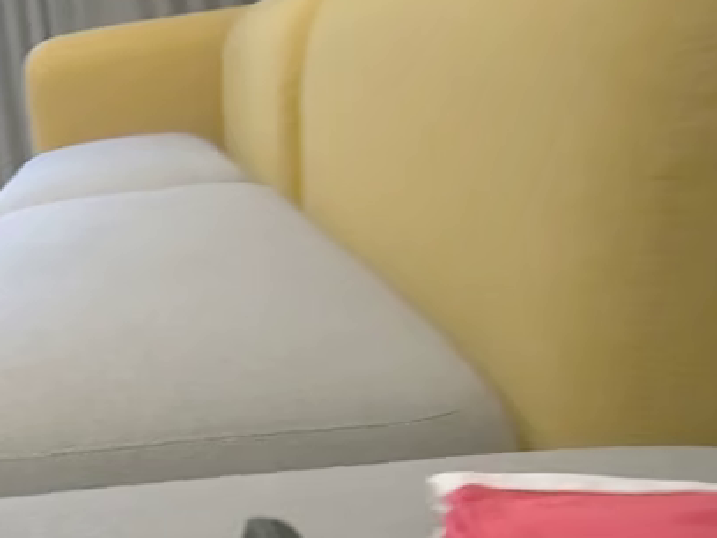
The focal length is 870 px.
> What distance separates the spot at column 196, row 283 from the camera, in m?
0.878 m
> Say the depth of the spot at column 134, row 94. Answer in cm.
273.2 cm
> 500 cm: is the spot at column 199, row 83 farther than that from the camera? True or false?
false
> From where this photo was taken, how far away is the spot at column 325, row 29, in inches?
57.8 in
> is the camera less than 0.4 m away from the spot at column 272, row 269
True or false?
false
